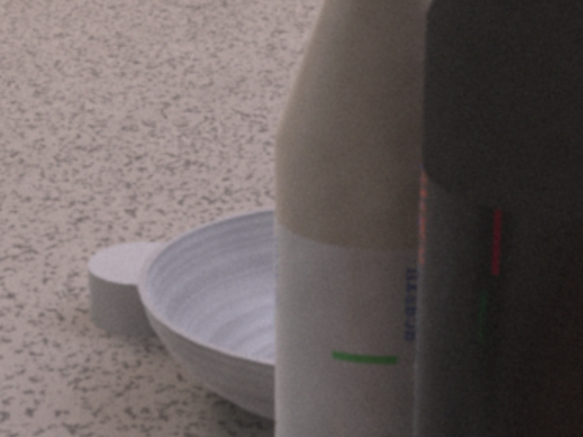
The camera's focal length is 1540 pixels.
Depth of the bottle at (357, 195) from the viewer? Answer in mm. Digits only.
408
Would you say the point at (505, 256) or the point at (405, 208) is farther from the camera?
point at (405, 208)
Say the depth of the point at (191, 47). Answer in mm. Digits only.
1067
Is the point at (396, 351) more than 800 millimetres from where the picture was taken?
Nope
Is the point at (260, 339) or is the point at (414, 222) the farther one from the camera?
point at (260, 339)
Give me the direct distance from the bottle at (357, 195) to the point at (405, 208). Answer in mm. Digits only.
13
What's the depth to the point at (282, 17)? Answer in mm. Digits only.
1147
